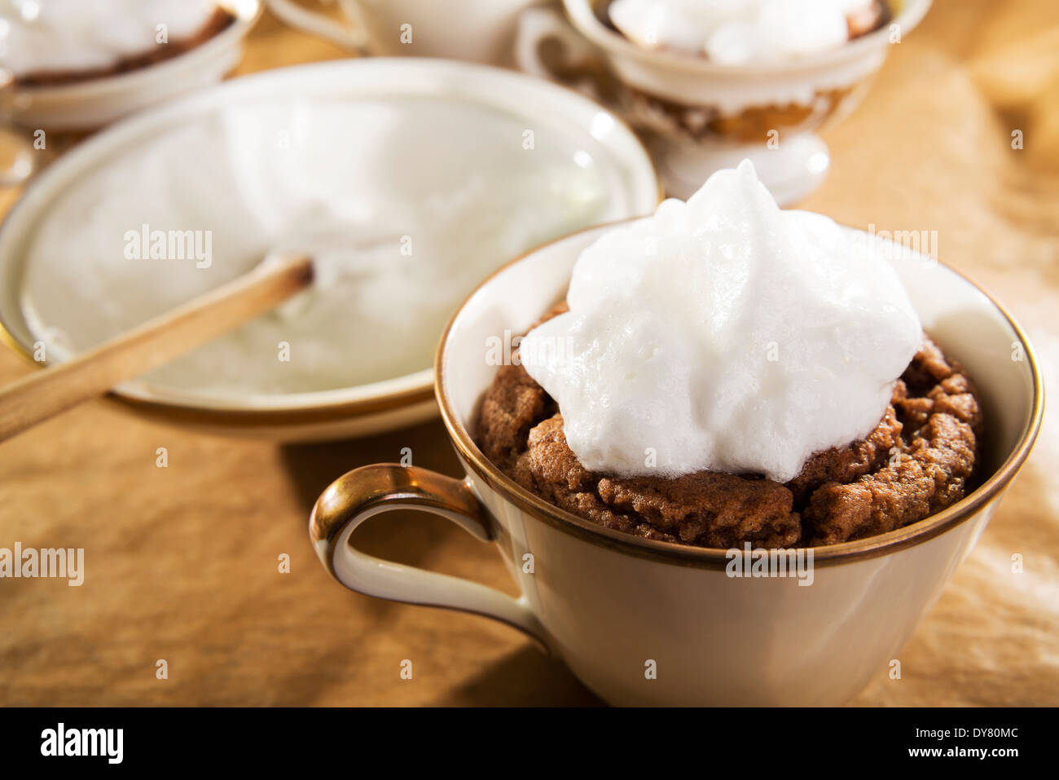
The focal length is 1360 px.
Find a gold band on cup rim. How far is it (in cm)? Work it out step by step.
Position in the image: (718, 557)
Endpoints: (459, 455), (1010, 480)
Size in pixels = √((1010 - 459)² + (480 - 455)²) = 552 px
Actual size ≈ 8.2 cm
Distance from the camera = focal length · actual size / size in pixels = 1360 · 8.2 / 552 = 20.2 cm
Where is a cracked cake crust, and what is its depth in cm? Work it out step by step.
Position in the image: (755, 504)
Endpoints: (505, 470), (975, 462)
Size in pixels = √((975 - 505)² + (470 - 462)²) = 470 px
Actual size ≈ 7.5 cm
Distance from the camera = focal length · actual size / size in pixels = 1360 · 7.5 / 470 = 21.7 cm
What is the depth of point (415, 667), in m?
0.270
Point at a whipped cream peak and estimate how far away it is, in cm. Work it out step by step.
Position in the image: (724, 338)
Endpoints: (530, 373), (909, 303)
Size in pixels = √((909 - 530)² + (373 - 303)²) = 385 px
Actual size ≈ 6.1 cm
Distance from the camera = focal length · actual size / size in pixels = 1360 · 6.1 / 385 = 21.5 cm
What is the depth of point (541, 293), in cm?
25.8
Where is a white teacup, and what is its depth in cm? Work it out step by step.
Position in the image: (685, 586)
Endpoints: (314, 544), (987, 517)
Size in pixels = √((987 - 314)² + (544 - 517)²) = 674 px
Actual size ≈ 11.0 cm
Distance from the camera = focal length · actual size / size in pixels = 1360 · 11.0 / 674 = 22.2 cm
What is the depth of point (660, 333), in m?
0.216
